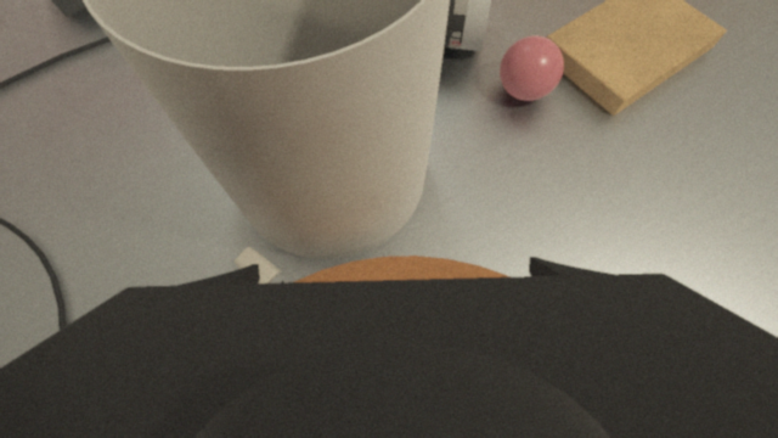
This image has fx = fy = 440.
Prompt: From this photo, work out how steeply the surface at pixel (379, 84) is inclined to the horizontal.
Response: 90 degrees

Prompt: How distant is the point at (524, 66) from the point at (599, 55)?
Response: 2.8 inches

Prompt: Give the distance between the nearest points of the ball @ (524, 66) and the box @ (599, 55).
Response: 0.6 inches

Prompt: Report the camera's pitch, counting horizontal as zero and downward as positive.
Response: 65 degrees

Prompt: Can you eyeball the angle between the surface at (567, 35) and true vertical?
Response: 90 degrees

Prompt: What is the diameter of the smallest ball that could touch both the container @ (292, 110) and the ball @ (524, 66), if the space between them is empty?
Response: 2.8 inches

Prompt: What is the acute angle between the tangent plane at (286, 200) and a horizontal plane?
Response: 89 degrees

